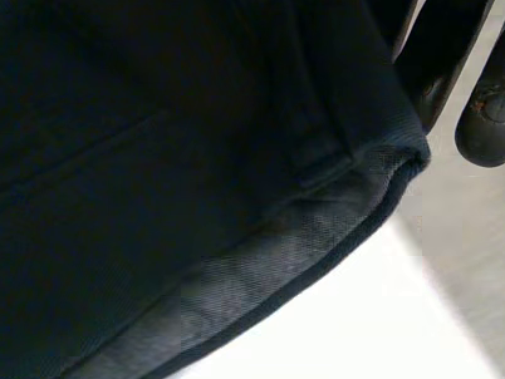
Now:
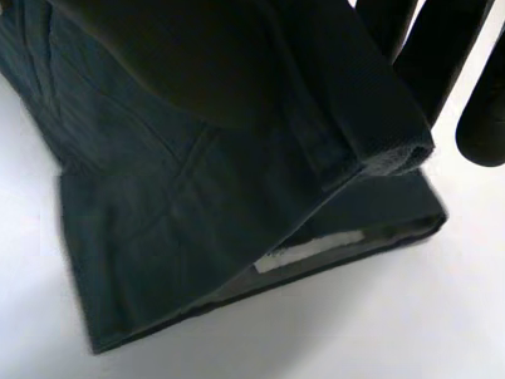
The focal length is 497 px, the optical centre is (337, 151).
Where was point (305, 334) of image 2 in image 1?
out of view
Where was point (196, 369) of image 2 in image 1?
out of view
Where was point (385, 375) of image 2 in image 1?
out of view
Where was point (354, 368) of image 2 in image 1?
out of view
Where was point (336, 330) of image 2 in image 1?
out of view
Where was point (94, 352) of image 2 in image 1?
out of view
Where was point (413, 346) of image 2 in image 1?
out of view
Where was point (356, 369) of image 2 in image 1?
out of view
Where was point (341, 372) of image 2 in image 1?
out of view
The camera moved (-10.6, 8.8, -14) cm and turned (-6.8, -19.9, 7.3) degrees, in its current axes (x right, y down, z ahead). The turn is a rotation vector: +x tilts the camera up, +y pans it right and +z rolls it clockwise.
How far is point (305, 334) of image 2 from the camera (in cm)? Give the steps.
Same point in image 1: out of view, so can't triangulate
Depth by eye ~ 24.8 cm
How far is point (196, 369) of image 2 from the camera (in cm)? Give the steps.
Same point in image 1: out of view, so can't triangulate
Depth by eye ~ 21.6 cm
